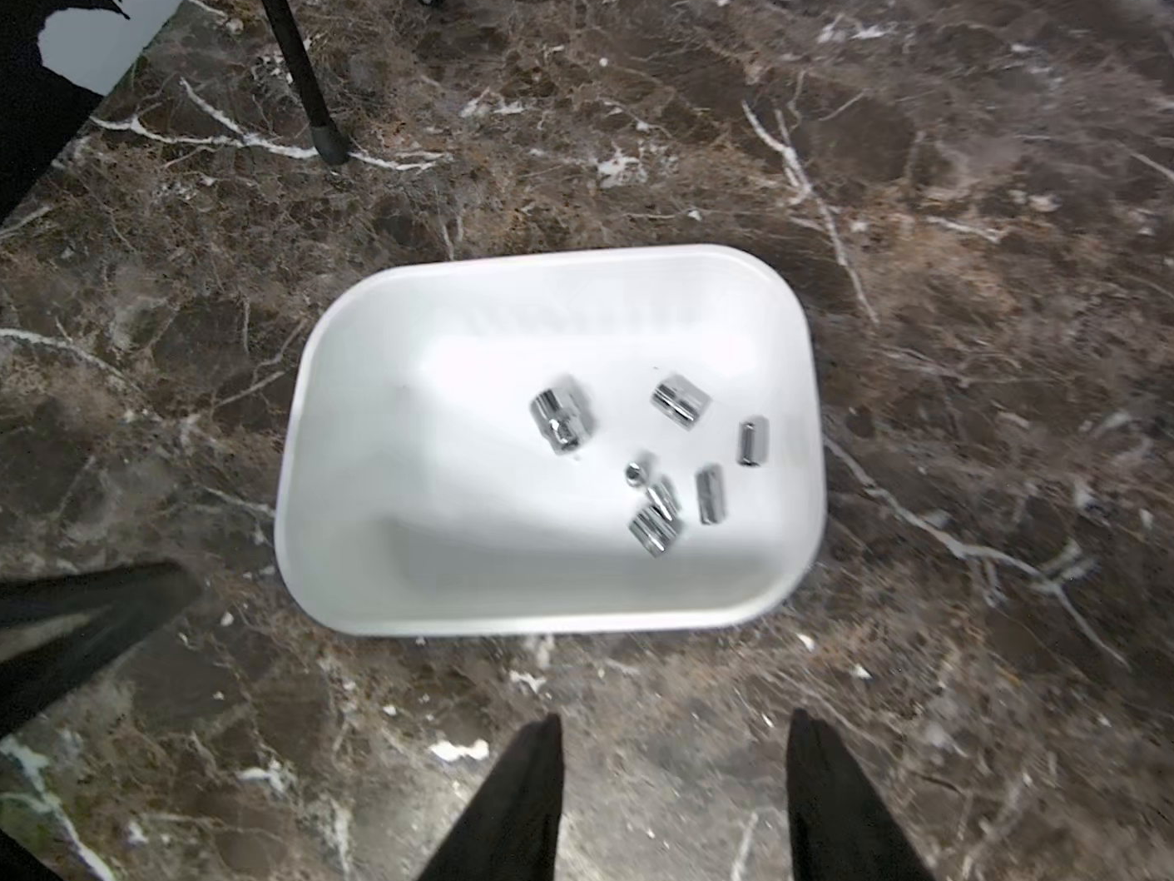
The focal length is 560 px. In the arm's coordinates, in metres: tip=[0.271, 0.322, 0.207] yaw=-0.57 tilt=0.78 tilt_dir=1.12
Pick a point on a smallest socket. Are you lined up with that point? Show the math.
Smallest socket: at (755, 430)
Where the gripper would land if lowered vertically: (716, 657)
Error right in the picture ≈ 0.024 m
Error up in the picture ≈ 0.108 m
Picture right, in the arm's axes = (cos(yaw), sin(yaw)) = (cos(-0.57), sin(-0.57)) = (0.842, -0.540)
Picture up, in the arm's axes = (-sin(yaw), cos(yaw)) = (0.540, 0.842)
Move = error right * picture right + error up * picture up = 0.024 * (0.842, -0.540) + 0.108 * (0.540, 0.842) = (0.079, 0.078) m
Goal = tip + move = (0.271, 0.322) + (0.079, 0.078) = (0.350, 0.400) m
Distance to move = sqrt(0.079^2 + 0.078^2) = 0.111 m
Lined up (within 0.02 m)? 0.111 >= 0.02, so no
